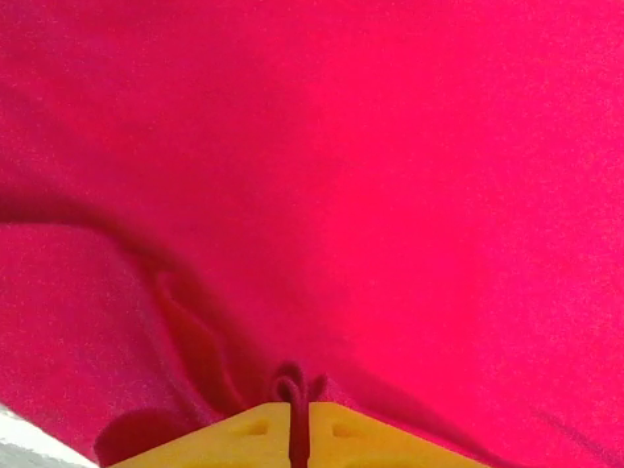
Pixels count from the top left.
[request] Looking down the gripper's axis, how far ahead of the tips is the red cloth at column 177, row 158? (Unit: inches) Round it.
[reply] 4 inches
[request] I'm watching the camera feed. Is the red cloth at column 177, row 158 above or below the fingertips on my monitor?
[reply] above
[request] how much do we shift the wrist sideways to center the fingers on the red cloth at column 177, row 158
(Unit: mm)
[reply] left: 42 millimeters
